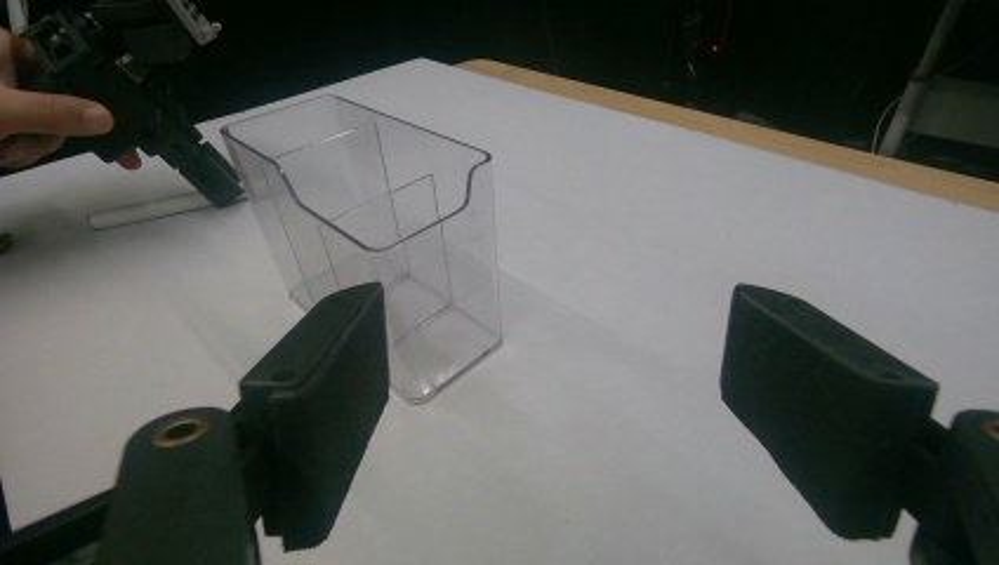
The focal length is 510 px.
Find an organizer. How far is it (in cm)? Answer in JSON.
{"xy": [380, 210], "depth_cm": 22.5}
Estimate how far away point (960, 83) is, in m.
1.342
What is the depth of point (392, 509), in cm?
19.4
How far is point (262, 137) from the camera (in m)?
0.251
